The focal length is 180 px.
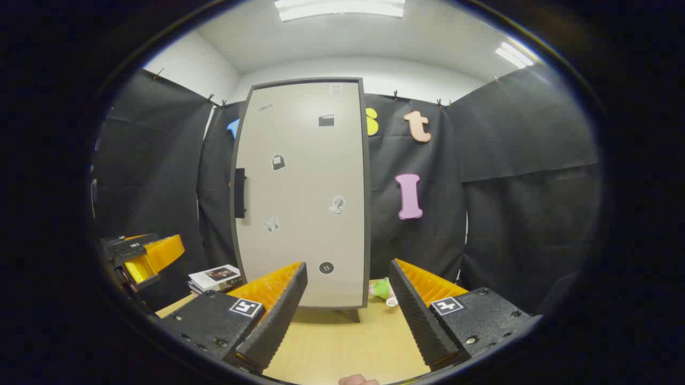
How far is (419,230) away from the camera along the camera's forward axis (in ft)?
3.550

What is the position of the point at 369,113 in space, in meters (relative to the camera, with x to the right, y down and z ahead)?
(0.193, -0.643, 1.100)

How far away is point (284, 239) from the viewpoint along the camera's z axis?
1.420 feet

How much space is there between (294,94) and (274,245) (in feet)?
1.707

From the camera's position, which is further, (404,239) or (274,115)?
(404,239)

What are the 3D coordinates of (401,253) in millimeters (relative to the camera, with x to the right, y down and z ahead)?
(415, 481, 1093)

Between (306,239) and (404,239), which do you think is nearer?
(306,239)

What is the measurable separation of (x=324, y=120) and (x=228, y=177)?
35.51 inches

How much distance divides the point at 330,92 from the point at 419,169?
842 mm

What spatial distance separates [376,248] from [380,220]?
22.2 centimetres

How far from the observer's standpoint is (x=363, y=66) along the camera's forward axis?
3.900ft

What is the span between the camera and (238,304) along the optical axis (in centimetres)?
6.0

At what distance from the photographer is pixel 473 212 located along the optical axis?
94.3 cm

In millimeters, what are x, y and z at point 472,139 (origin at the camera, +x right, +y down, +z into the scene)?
(858, -404, 854)

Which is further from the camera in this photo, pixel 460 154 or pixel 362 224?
pixel 460 154

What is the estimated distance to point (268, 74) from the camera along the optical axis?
1.180 m

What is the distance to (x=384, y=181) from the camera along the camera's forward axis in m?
1.095

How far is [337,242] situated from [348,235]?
0.037m

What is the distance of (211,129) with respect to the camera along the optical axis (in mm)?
986

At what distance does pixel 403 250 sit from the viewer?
1091 mm

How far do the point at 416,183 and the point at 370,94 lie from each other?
0.818 meters
